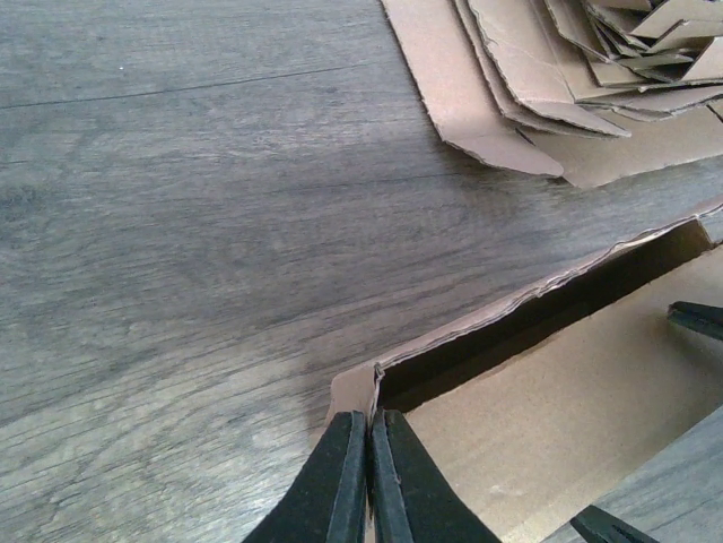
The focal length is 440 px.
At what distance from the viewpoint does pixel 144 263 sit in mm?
208

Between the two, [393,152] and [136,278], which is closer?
[136,278]

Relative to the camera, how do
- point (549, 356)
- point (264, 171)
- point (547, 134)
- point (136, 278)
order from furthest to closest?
point (547, 134)
point (264, 171)
point (136, 278)
point (549, 356)

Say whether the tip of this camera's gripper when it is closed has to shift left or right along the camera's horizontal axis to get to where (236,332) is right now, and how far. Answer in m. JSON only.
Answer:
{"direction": "left", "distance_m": 0.062}

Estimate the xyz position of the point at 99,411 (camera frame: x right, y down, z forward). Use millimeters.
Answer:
(-114, 58, 187)

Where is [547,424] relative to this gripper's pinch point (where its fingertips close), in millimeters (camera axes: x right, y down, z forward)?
(56, 11, 41)

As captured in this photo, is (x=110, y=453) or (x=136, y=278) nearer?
(x=110, y=453)

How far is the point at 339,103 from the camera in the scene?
0.856 feet

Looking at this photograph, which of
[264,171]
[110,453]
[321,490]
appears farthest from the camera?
[264,171]

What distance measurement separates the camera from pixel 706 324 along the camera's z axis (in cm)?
14.3

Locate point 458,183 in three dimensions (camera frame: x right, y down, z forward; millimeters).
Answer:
(55, -55, 267)

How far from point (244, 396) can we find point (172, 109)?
6.07 inches

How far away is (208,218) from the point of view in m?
0.222

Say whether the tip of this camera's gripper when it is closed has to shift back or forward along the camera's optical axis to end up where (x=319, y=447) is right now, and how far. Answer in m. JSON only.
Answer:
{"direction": "back", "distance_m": 0.021}

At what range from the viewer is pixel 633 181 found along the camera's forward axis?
305mm

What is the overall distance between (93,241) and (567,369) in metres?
0.208

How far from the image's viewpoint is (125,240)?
209 millimetres

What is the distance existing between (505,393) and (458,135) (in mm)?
180

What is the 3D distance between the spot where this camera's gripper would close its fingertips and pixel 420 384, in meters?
0.129

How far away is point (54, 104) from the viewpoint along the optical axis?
0.715 ft

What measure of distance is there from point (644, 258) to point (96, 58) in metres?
0.291

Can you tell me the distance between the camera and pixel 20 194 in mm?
203

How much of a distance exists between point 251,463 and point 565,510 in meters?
0.130

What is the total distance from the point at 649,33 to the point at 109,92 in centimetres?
32.1

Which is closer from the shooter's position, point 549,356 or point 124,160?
point 549,356

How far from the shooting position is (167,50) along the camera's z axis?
24.2cm

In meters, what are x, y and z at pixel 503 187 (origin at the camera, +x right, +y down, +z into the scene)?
(0.085, -0.055, 0.275)
